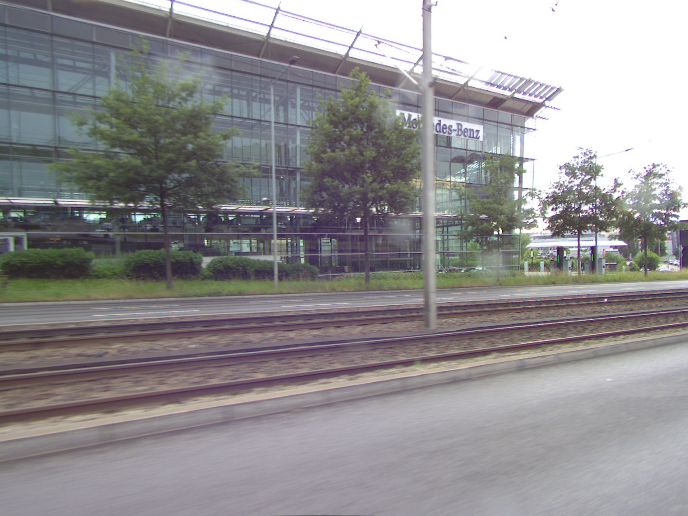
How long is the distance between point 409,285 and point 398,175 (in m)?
6.95

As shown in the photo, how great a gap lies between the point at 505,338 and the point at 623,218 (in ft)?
147

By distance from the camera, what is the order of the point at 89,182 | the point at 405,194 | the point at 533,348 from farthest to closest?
the point at 405,194, the point at 89,182, the point at 533,348

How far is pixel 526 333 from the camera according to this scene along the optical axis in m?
9.87

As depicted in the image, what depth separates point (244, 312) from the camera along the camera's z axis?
1114 cm

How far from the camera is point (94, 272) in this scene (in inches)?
948

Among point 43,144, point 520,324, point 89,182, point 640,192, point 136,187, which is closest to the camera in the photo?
point 520,324

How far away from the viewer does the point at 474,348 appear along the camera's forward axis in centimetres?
741

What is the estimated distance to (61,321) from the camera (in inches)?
354

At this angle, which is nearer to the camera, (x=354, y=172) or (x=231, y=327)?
(x=231, y=327)

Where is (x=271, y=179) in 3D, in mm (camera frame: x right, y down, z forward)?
(-4084, -4227, 23568)

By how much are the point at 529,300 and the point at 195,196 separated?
17.0 metres

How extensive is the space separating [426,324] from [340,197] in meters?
15.6

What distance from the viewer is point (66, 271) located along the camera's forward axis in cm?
2331

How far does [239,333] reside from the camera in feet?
27.1

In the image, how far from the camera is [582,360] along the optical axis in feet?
21.6

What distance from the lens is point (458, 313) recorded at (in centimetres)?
1203

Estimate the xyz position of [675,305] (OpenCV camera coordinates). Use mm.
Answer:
(12562, 1740, 16669)

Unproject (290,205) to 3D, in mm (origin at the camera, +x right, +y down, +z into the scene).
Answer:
(-4615, -4263, 35596)

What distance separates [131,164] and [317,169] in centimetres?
998

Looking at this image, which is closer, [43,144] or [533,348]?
[533,348]

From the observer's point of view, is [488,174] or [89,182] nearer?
[89,182]

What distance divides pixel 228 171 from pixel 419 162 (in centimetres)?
1138
